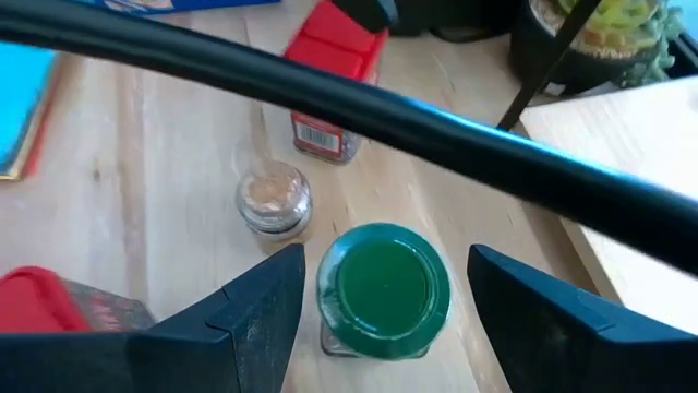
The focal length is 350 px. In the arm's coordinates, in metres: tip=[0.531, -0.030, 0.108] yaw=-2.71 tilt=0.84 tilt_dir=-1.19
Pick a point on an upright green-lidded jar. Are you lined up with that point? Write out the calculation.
Upright green-lidded jar: pixel (382, 288)
Where the gripper would land if lowered vertically: (383, 267)
Error right in the image: about -0.001 m
Error up in the image: about -0.006 m
Image right, in the arm's axes = (cos(yaw), sin(yaw)) = (cos(-2.71), sin(-2.71)) = (-0.908, -0.418)
Image up, in the arm's axes = (-sin(yaw), cos(yaw)) = (0.418, -0.908)
Move = error right * image right + error up * image up = -0.001 * (-0.908, -0.418) + (-0.006) * (0.418, -0.908) = (-0.002, 0.006) m
New position = tip + move = (0.531, -0.030) + (-0.002, 0.006) = (0.529, -0.024) m
Distance to move = sqrt((-0.002)^2 + 0.006^2) = 0.006 m
Lined up (within 0.02 m)? 0.006 < 0.02, so yes
